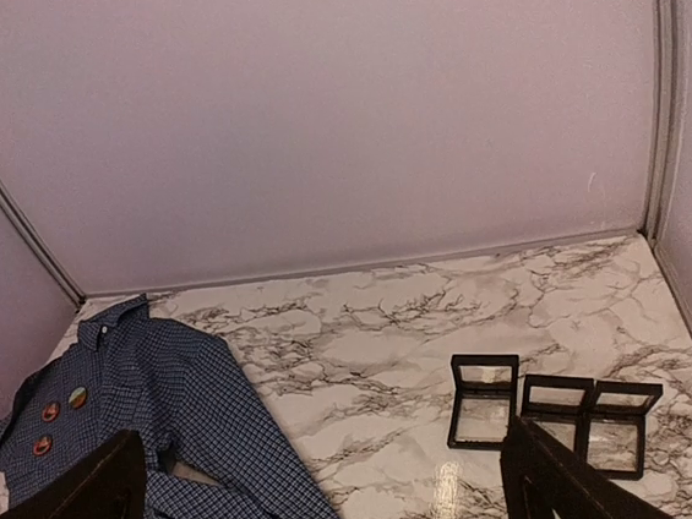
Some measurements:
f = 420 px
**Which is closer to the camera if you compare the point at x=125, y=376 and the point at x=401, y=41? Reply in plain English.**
Weighing the point at x=125, y=376 against the point at x=401, y=41 for camera distance, the nearer is the point at x=401, y=41.

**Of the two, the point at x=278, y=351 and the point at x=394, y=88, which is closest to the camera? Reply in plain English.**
Between the point at x=278, y=351 and the point at x=394, y=88, the lens is nearest to the point at x=394, y=88.

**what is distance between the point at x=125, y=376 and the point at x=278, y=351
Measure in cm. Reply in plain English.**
The estimated distance from the point at x=278, y=351 to the point at x=125, y=376 is 25.7 cm.

